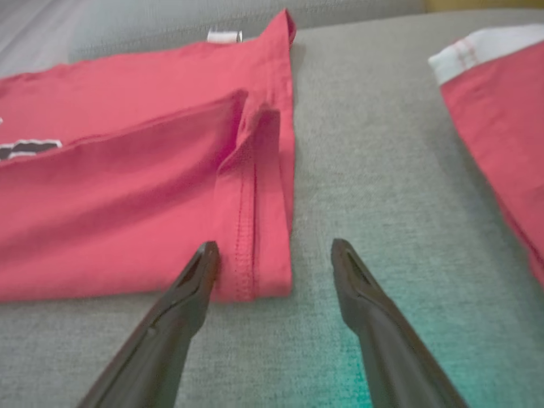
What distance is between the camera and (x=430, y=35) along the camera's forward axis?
0.235m

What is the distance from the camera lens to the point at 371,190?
134mm

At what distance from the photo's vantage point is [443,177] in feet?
0.442

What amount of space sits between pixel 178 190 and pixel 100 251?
43mm

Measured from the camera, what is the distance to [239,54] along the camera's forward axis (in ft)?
0.727

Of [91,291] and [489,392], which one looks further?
[91,291]

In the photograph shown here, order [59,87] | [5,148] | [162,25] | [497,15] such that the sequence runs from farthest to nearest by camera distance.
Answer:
[162,25] → [497,15] → [59,87] → [5,148]

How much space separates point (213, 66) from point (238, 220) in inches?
6.16

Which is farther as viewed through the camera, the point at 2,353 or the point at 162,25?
the point at 162,25

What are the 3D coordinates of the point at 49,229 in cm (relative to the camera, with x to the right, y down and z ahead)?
(-10.2, 1.2, 12.5)

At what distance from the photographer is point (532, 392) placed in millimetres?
83

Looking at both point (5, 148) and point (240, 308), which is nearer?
point (240, 308)

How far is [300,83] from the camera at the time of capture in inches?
7.73

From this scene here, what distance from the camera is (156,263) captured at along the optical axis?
0.369 feet

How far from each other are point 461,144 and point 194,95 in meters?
0.165

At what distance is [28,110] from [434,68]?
27.8cm

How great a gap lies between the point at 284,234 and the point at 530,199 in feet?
0.292

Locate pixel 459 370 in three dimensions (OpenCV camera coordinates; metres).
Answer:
(0.064, 0.057, 0.089)

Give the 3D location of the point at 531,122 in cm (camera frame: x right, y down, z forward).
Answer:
(10.1, -3.2, 10.8)

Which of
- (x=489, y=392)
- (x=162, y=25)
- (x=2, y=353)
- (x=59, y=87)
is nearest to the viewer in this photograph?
(x=489, y=392)

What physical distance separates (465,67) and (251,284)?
0.131 metres

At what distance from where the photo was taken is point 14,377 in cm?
10.0

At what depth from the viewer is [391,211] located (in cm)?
12.6
